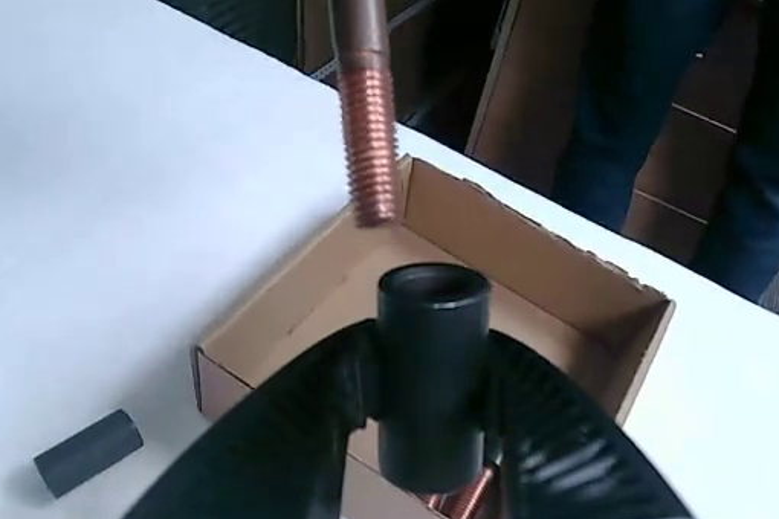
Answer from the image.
3D distance between the bolt located at [367, 106] and the cardboard box located at [570, 277] (metres): 0.249
the cardboard box distance from lens (metres): 0.352
the loose black sleeve width across (metres): 0.018
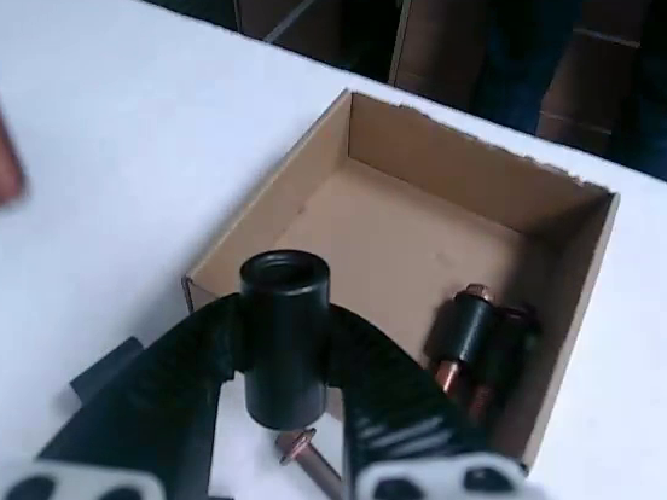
3D distance between the black sleeve located at [284, 330] and the cardboard box located at [475, 186] (metres): 0.226
the cardboard box distance from lens (metres): 0.318
the black sleeve width across (metres): 0.019
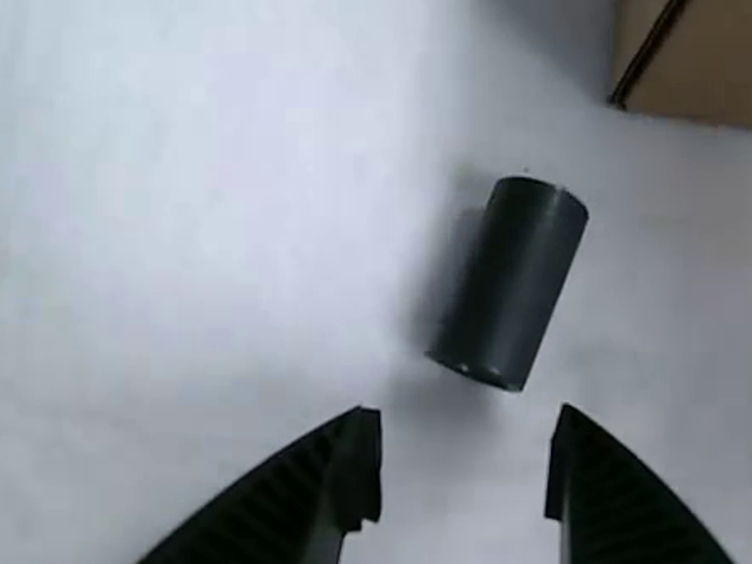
the dark sleeve distance from lens (metres): 0.148
the dark sleeve width across (metres): 0.019
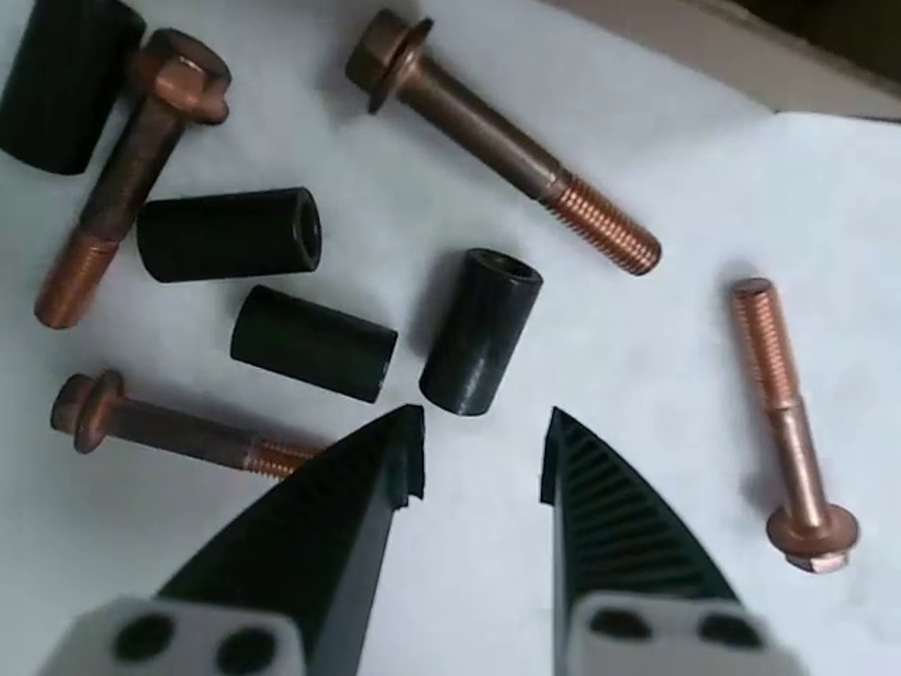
the lone bolt distance from lens (metres): 0.149
the crosswise sleeve width across (metres): 0.018
